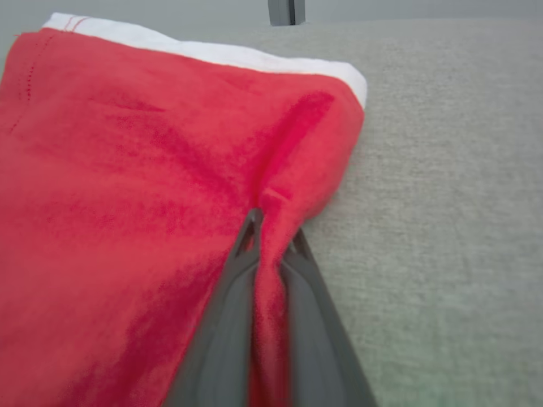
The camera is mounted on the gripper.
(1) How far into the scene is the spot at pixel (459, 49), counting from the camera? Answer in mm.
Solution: 177
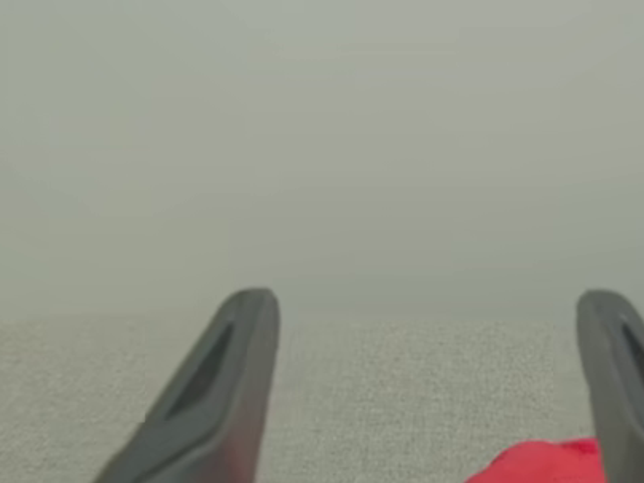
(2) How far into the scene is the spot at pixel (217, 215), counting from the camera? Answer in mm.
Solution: 780
